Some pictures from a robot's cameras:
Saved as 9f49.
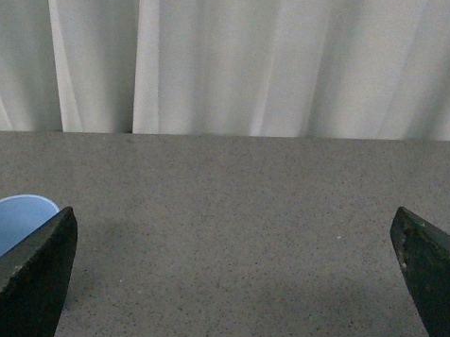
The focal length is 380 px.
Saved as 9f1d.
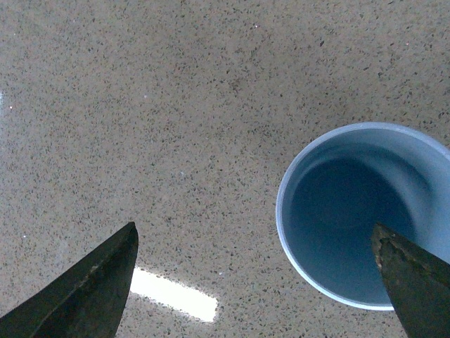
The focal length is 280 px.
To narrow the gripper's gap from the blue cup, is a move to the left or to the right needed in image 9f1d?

Right.

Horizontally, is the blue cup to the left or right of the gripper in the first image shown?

Left.

